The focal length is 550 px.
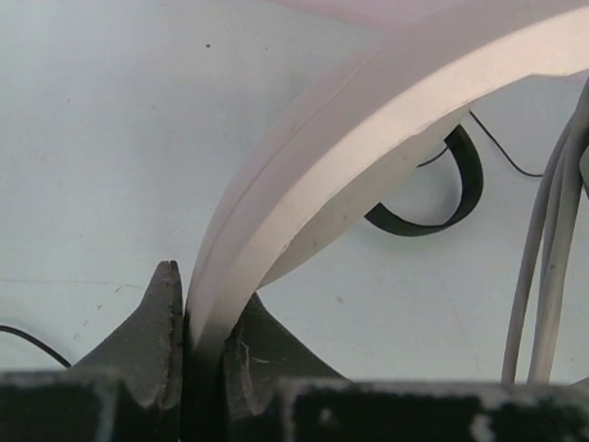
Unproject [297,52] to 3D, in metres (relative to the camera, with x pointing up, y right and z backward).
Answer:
(0.189, 0.001, -0.619)

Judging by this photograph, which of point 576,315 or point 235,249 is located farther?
point 576,315

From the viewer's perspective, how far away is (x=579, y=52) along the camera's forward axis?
0.089 metres

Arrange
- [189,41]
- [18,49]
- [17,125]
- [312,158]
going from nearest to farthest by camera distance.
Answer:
[312,158], [17,125], [18,49], [189,41]

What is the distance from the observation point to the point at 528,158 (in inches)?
26.65

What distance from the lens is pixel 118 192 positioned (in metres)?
0.430

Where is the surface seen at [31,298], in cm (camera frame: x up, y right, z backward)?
(-5.3, -18.0, -35.6)

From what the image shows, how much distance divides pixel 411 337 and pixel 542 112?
41.9cm

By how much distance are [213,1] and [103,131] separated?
241mm

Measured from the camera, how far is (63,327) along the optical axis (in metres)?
0.356

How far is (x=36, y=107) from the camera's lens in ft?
1.444

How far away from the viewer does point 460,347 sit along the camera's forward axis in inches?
19.10

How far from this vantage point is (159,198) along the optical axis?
442 millimetres

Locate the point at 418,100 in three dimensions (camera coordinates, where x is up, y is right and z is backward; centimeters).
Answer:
(1.8, 1.9, -8.8)

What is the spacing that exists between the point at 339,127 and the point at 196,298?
40 mm

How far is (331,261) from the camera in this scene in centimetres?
47.8

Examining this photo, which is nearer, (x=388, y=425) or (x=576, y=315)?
(x=388, y=425)

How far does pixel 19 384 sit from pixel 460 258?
1.768 ft

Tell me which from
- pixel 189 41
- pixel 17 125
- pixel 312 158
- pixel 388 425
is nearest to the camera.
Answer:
pixel 388 425

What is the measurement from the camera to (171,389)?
72 millimetres

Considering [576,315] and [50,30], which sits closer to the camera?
[50,30]

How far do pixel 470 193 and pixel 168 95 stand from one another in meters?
0.310

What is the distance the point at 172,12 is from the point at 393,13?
0.277 metres
